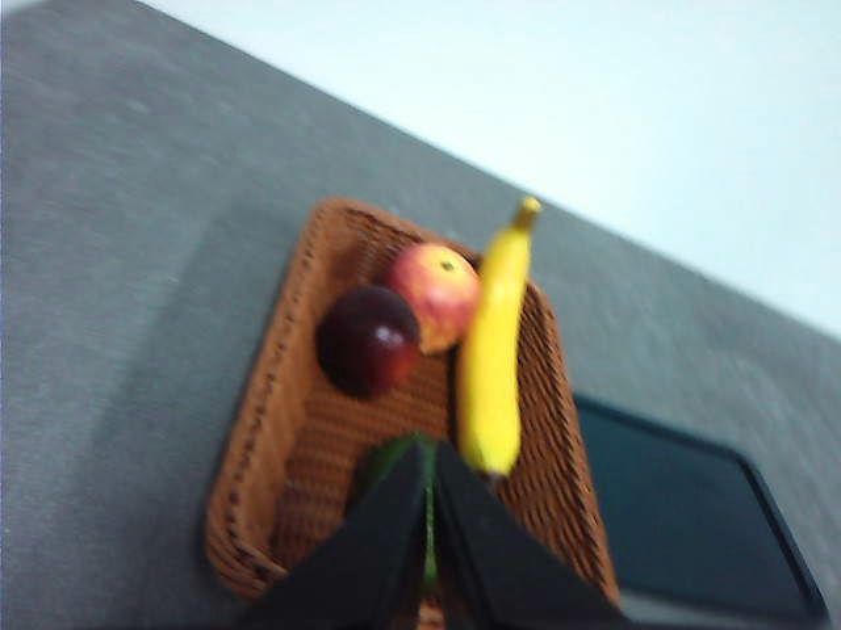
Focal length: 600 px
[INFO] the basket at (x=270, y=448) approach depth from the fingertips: 13.7 cm
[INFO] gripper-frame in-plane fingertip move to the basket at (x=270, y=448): left by 7.7 cm, then down by 8.7 cm
